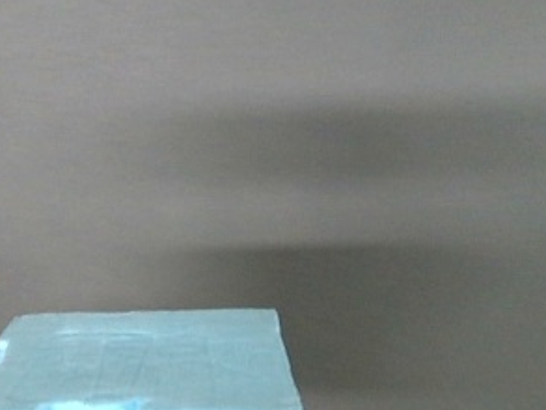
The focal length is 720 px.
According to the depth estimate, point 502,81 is 28.9 centimeters from the camera.
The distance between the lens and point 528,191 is 30.1 centimeters.
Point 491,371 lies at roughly 31.8 centimeters from the camera.
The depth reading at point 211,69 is 27.8 centimeters.
